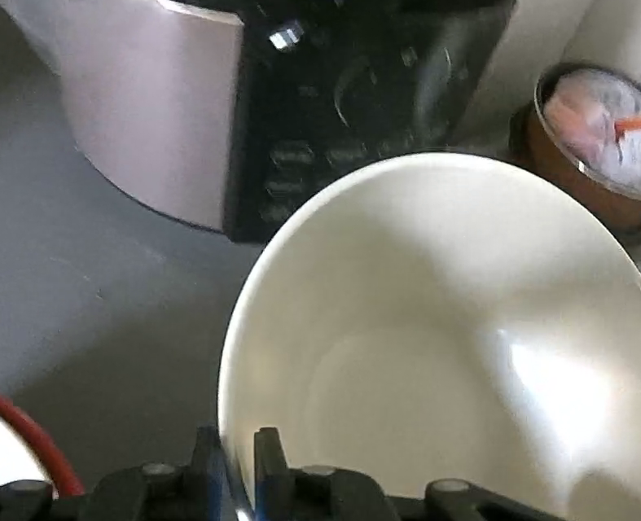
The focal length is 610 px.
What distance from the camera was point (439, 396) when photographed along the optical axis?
22.0 centimetres

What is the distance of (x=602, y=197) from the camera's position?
0.69 metres

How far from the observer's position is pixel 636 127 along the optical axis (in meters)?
0.70

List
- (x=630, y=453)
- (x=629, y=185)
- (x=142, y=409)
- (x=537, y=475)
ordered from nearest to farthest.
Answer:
1. (x=630, y=453)
2. (x=537, y=475)
3. (x=142, y=409)
4. (x=629, y=185)

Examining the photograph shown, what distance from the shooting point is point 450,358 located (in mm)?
224

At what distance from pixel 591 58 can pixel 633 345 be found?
0.89 m

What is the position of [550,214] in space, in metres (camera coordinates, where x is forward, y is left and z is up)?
(0.193, -0.078, 0.016)

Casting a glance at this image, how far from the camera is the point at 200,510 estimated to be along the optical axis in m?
0.10

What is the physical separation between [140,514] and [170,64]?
0.21 m

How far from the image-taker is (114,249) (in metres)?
0.36

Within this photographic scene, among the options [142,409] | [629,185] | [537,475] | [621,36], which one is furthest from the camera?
[621,36]

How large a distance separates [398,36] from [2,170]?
286 millimetres

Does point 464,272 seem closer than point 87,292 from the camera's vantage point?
Yes

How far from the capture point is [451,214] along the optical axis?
0.20 metres

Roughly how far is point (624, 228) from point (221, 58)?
668 mm

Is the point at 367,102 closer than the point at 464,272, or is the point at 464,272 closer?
the point at 464,272

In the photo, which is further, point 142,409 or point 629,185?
point 629,185

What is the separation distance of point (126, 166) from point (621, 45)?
0.85m

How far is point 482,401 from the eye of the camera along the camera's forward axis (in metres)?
0.22

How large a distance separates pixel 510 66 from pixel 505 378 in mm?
825

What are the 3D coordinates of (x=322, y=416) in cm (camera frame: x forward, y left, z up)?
(19.9, -0.1, -5.2)

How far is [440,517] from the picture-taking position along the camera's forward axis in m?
0.09

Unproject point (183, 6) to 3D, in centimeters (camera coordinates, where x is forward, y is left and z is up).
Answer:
(21.6, 5.0, 10.0)
